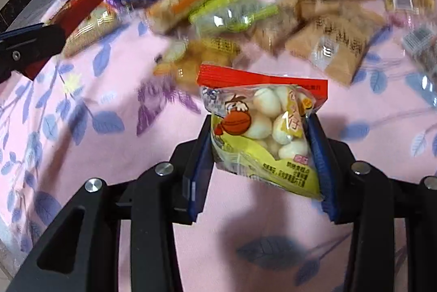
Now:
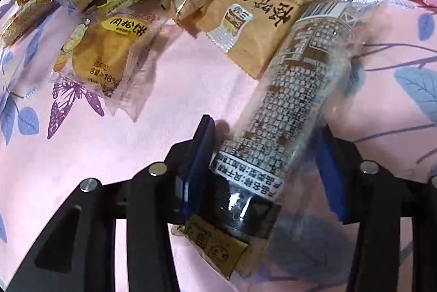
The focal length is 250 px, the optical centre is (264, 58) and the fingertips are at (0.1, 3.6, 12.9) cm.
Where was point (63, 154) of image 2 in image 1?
[159, 146]
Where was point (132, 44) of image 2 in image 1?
[233, 59]
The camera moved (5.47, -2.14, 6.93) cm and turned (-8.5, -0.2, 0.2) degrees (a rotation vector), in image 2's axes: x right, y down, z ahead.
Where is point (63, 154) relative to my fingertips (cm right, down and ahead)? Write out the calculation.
In image 1: (159, 146)
Lens distortion: too large to triangulate
Depth by eye: about 12.1 cm
Right of the camera: about -13.8 cm
Down from the camera: about 6.6 cm
From the fingertips = (right, down, depth) - fingertips = (-13.8, 6.6, 12.1) - (0.1, 3.6, 12.9) = (-13.9, 3.0, -0.8) cm
Between the fingers? no
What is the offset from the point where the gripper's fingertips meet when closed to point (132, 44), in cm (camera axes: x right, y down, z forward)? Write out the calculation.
In image 1: (233, 59)
Lens distortion: too large to triangulate
Depth by eye: about 14.2 cm
Right of the camera: about -8.3 cm
Down from the camera: about -0.9 cm
From the fingertips = (right, down, depth) - fingertips = (-8.3, -0.9, 14.2) - (0.1, 3.6, 12.9) = (-8.4, -4.5, 1.3) cm
Between the fingers? no
